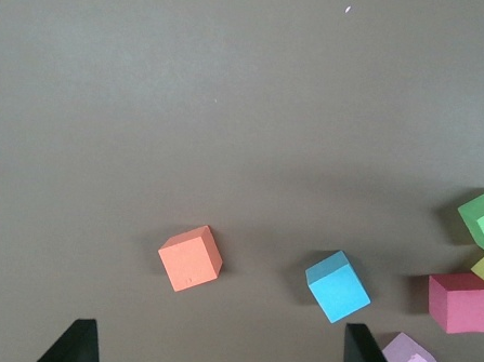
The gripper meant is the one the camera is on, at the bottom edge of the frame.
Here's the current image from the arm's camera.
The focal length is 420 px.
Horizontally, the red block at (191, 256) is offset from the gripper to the left.
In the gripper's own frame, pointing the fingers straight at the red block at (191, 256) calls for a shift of 6 centimeters left and 6 centimeters down.
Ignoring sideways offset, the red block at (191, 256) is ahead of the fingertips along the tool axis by 37 centimeters.
